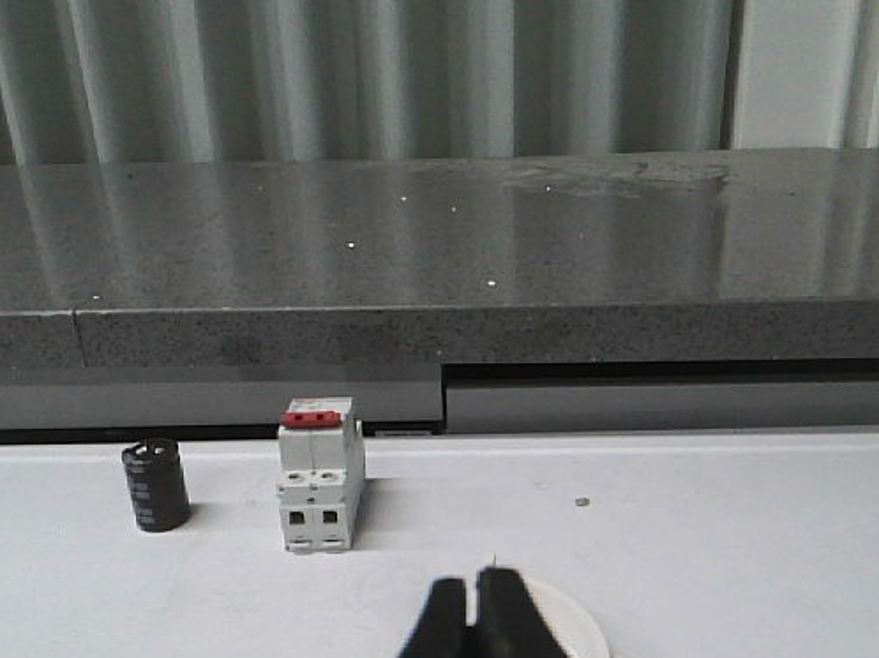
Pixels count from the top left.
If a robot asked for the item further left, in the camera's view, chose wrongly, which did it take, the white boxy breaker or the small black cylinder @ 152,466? the white boxy breaker
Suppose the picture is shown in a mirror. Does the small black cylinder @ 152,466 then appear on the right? yes
